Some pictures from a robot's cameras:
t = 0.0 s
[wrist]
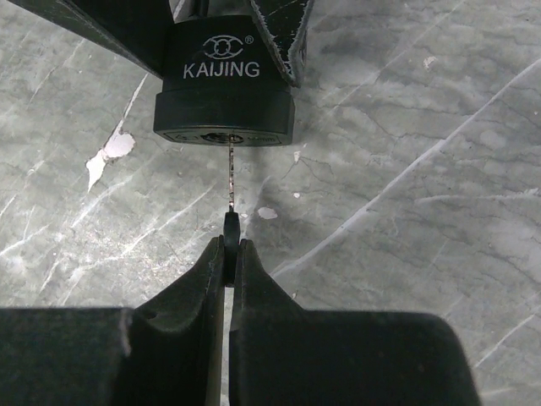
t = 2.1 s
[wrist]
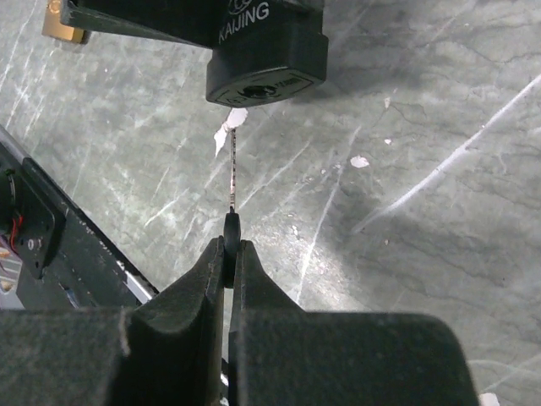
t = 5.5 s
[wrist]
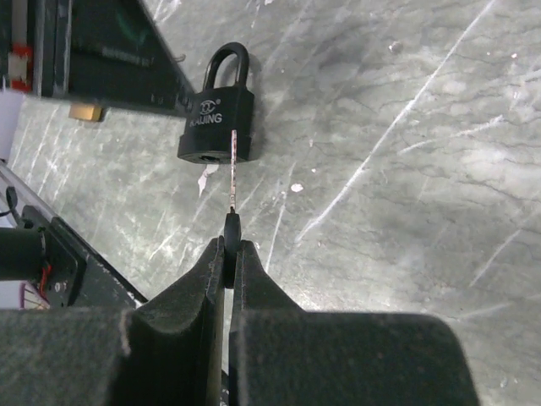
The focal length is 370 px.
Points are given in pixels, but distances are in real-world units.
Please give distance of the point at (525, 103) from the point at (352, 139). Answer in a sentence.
The direct distance between the point at (525, 103) and the point at (352, 139) works out to 7.9 cm.

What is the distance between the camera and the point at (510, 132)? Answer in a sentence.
The range from the camera to the point at (510, 132) is 16.5 cm.

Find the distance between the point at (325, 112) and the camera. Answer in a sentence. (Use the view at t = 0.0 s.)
Looking through the camera, the point at (325, 112) is about 16.4 cm away.

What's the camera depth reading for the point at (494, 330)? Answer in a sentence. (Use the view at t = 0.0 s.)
The distance between the lens and the point at (494, 330) is 15.4 cm.

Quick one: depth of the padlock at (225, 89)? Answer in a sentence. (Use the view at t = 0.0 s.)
The padlock at (225, 89) has a depth from the camera of 13.9 cm.

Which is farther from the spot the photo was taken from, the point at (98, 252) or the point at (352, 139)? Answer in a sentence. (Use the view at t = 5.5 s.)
Checking the point at (98, 252) against the point at (352, 139), the farther from the camera turns out to be the point at (98, 252).

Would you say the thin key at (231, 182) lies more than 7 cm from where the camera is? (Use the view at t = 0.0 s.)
yes

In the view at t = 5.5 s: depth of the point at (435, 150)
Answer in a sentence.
The camera depth at the point at (435, 150) is 18.3 cm.

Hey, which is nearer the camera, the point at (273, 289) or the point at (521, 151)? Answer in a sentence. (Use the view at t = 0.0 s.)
In the comparison between the point at (273, 289) and the point at (521, 151), the closer to the camera is the point at (273, 289).

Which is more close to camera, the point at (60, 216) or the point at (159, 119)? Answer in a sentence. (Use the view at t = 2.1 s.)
Comparing the point at (60, 216) and the point at (159, 119), the smaller distance from the camera belongs to the point at (159, 119).

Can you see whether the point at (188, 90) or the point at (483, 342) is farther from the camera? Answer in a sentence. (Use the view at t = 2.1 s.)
As for the point at (188, 90) and the point at (483, 342), the farther away is the point at (188, 90).

